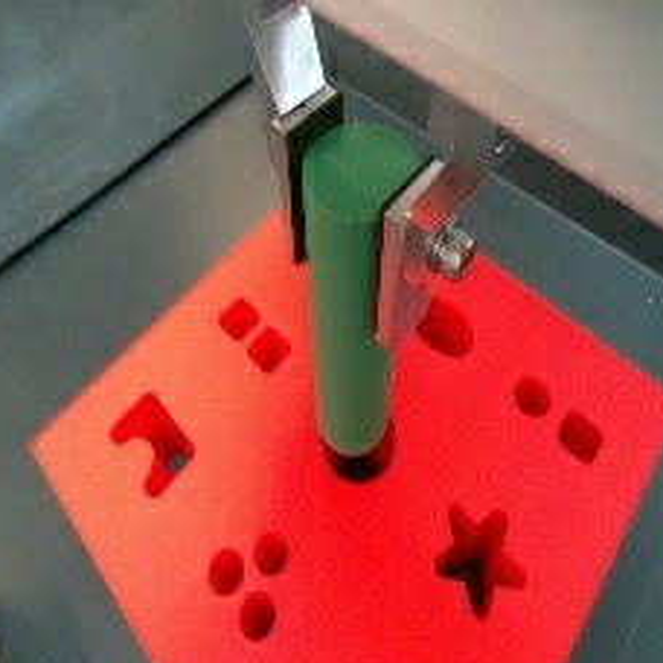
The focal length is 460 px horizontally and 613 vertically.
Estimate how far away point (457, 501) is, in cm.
20.0
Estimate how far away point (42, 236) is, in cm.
35.8
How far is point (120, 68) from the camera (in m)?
0.386
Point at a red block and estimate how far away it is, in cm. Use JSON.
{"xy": [268, 591], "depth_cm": 18.7}
